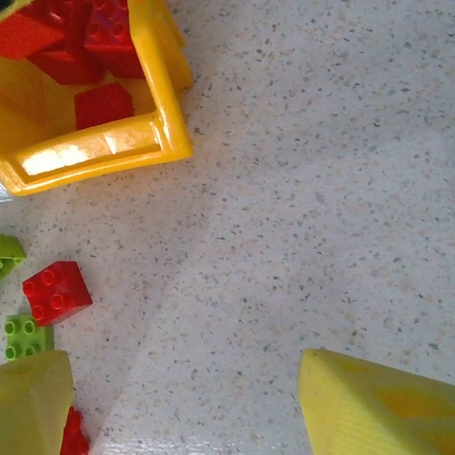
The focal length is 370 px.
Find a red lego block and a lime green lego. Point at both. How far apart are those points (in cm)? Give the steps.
Red lego block: pixel (56, 291), depth ≈ 22.8 cm
Lime green lego: pixel (28, 338), depth ≈ 24.3 cm
Difference across the image ≈ 4.1 cm
Depth difference = 24.3 - 22.8 = 1.5 cm
Total distance = √(difference across the image² + depth difference²) = √(4.1² + 1.5²) = 4.4 cm
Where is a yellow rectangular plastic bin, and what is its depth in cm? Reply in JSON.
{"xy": [8, 108], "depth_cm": 22.5}
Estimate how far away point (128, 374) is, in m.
0.23
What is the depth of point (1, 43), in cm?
17.4
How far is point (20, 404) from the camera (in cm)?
6.6
